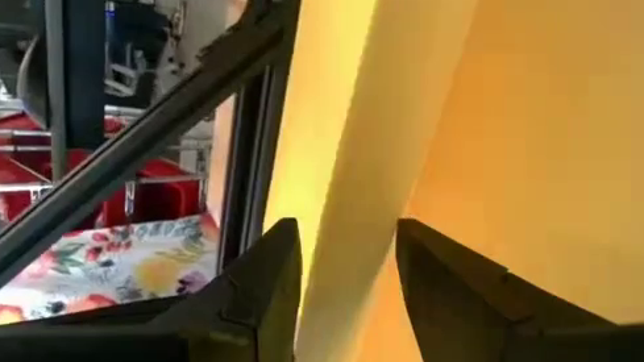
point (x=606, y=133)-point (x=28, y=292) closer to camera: point (x=606, y=133)
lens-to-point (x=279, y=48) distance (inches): 10
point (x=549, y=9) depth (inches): 5
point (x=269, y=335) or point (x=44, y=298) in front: point (x=269, y=335)
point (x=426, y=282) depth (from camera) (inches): 3
